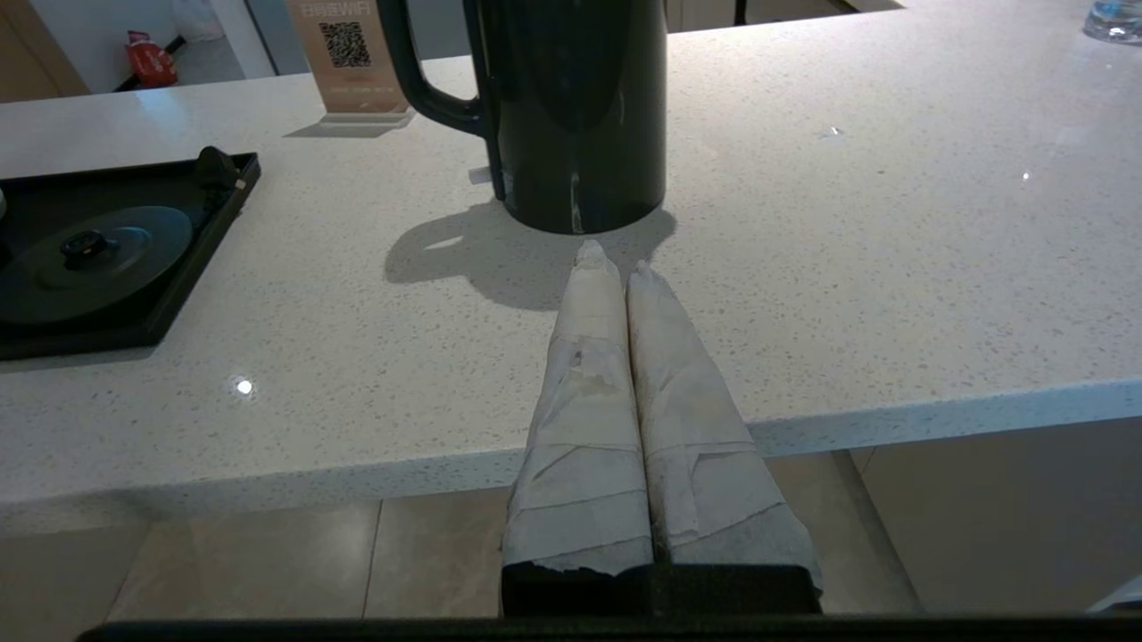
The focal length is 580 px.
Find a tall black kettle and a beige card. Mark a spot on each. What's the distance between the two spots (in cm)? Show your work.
Tall black kettle: at (565, 112), depth ≈ 37.9 cm
Beige card: at (331, 41), depth ≈ 56.8 cm
Difference in the image plane ≈ 27.7 cm
Depth difference = 56.8 − 37.9 = 18.9 cm
Straight-line distance = √(difference in the image plane² + depth difference²) = √(27.7² + 18.9²) = 33.5 cm
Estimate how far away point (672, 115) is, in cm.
56.7
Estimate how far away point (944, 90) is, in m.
0.566
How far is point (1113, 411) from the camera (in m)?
0.327
